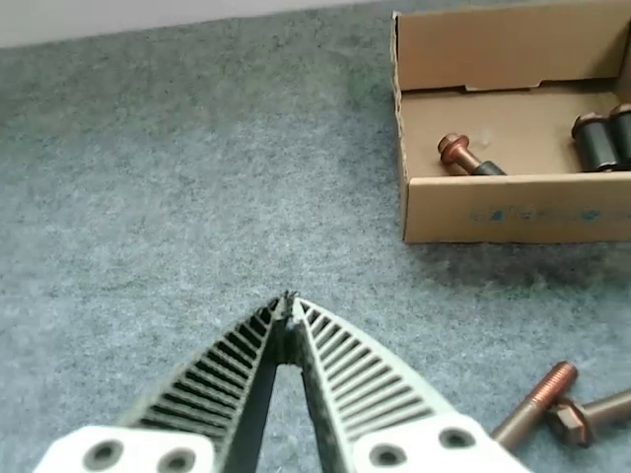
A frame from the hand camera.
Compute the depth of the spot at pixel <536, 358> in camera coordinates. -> About 21.1 cm from the camera.
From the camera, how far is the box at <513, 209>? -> Maybe 22.4 cm.
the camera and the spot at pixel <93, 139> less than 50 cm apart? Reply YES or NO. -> YES
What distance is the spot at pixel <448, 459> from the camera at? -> About 7.1 cm from the camera.
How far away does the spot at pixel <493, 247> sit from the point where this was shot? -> About 24.8 cm from the camera.
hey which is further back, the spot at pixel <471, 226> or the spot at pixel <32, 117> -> That would be the spot at pixel <32, 117>.
